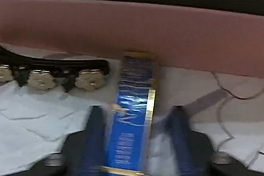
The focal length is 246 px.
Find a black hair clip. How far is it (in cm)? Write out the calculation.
Location: (41, 74)
Edge pixels: (40, 90), (45, 58)
Size in the image = sqrt((45 - 40)^2 + (90 - 58)^2) = 32 px
Real size ≈ 1.8 cm
Distance from the camera = focal length * real size / size in the image = 246 * 1.8 / 32 = 13.8 cm
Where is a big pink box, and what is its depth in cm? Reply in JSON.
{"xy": [140, 34], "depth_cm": 12.1}
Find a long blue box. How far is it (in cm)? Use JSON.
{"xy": [128, 138], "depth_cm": 10.4}
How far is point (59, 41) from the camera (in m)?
0.143
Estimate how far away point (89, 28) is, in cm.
12.6
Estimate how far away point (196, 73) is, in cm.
13.3
